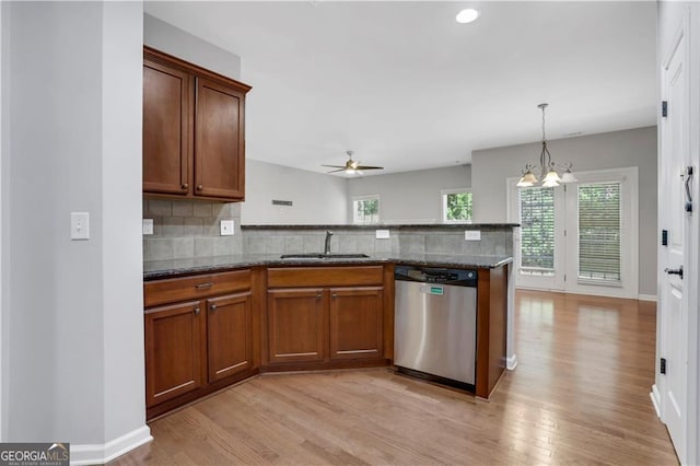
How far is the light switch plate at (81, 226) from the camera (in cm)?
163.5
